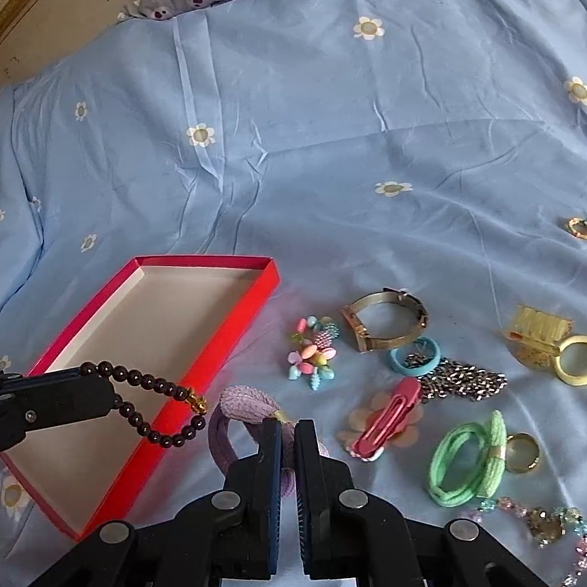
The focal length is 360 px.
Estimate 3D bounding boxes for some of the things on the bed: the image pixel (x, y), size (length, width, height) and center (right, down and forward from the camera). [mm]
- green hair tie: [484, 479]; [44, 34, 16]; [88, 83, 148] mm

